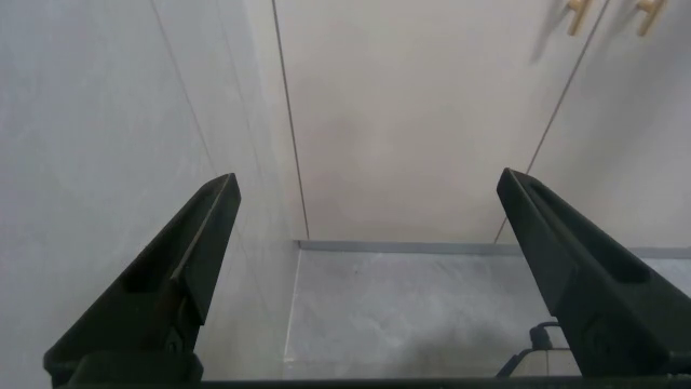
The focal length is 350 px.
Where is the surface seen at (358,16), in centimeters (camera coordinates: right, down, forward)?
(1.8, -22.7, 43.2)

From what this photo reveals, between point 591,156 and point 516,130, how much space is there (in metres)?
0.150

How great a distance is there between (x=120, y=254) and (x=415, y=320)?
611 mm

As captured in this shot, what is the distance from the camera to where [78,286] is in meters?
0.187

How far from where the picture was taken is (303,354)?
0.680 meters

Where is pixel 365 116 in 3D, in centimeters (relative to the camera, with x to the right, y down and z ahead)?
(3.2, -12.8, 53.4)

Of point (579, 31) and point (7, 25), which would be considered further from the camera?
point (579, 31)

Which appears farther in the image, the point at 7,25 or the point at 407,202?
the point at 407,202

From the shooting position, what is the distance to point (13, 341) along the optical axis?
154 mm

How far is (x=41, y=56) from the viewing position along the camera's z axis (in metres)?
0.163

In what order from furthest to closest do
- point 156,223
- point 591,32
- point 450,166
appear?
point 450,166, point 591,32, point 156,223

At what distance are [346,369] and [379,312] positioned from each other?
0.423 ft

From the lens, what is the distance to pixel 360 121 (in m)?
0.541

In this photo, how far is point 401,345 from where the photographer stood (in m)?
0.685

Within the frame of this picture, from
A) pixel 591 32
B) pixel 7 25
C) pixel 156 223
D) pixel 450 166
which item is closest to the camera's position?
pixel 7 25

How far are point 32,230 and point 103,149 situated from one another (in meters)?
0.060

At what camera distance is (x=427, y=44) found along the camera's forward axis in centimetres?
45.4

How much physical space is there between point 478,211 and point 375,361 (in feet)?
1.154

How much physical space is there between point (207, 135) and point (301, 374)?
517 mm

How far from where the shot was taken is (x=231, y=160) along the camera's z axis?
0.394 meters

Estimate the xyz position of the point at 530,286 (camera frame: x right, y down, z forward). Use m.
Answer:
(0.406, 0.189, 0.761)

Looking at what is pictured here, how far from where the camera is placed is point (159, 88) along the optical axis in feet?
0.830

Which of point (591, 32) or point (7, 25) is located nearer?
point (7, 25)
